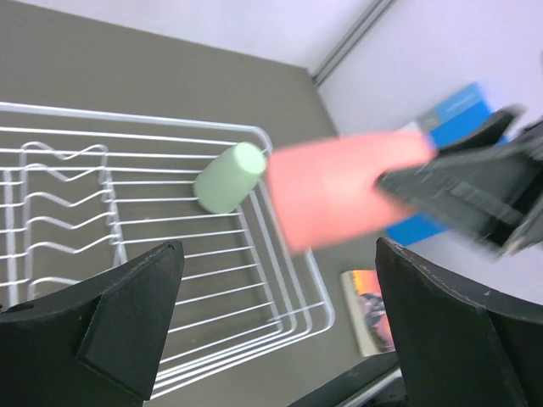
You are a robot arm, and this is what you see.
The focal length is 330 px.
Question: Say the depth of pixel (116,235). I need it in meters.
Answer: around 0.429 meters

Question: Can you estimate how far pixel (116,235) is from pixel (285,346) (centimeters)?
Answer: around 28.8 centimeters

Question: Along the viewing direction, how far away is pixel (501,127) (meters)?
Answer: around 0.252 meters

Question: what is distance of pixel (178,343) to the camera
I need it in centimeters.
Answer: around 41.4 centimeters

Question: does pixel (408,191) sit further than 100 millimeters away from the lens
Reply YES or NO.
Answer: YES

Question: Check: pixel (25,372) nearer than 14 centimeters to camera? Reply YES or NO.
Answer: YES

